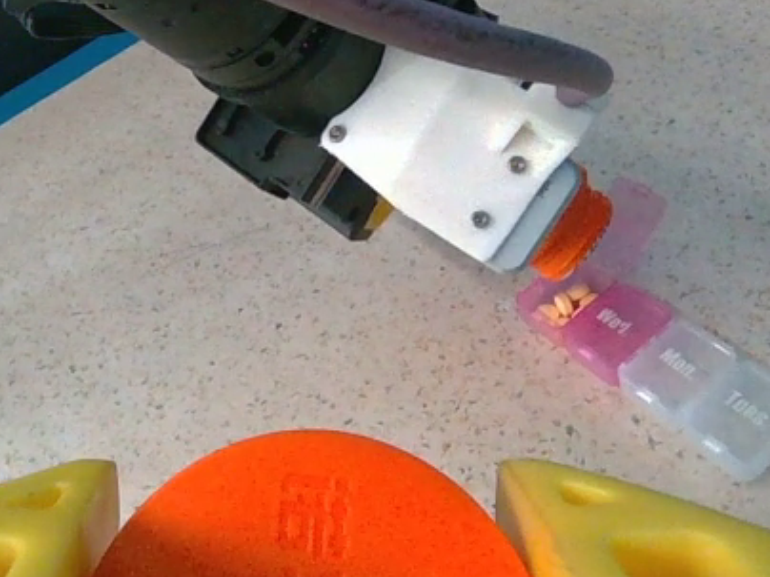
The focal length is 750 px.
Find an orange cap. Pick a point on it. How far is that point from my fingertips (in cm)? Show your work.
Where the fingertips would meet: pixel (311, 497), depth ≈ 9.3 cm
Orange cap: pixel (300, 551), depth ≈ 7.8 cm
Ahead = object depth − fingertip depth = 7.8 − 9.3 = -1.5 cm
Right of the fingertips ≈ -0.1 cm
Down from the fingertips ≈ 0.0 cm
Distance = √(ahead² + right² + down²) = √((-1.5)² + (-0.1)² + 0.0²) = 1.5 cm
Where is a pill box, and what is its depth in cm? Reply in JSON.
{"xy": [702, 385], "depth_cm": 28.5}
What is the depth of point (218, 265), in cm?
44.6
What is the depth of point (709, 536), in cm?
7.0
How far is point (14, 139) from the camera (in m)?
0.630
